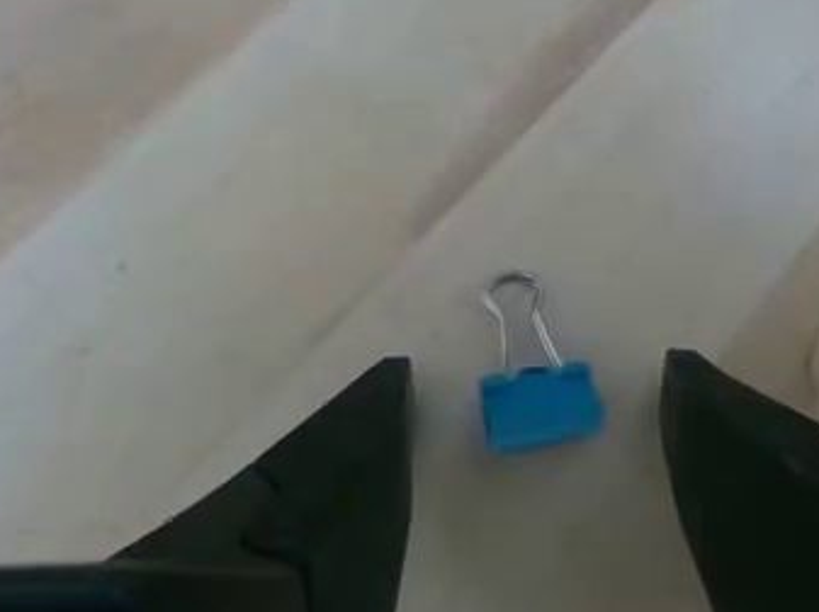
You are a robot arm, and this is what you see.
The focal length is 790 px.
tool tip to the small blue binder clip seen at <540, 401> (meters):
0.010
